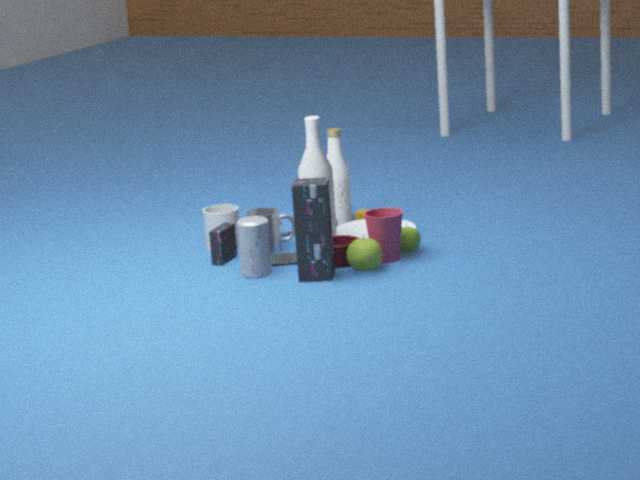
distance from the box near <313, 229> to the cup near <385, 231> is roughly 0.2 m
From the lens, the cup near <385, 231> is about 3.2 m away.
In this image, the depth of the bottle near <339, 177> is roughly 3.5 m.
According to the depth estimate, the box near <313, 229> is 3.1 m from the camera.
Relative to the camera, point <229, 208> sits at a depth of 3.4 m.
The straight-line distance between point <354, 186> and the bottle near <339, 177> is 0.4 m.
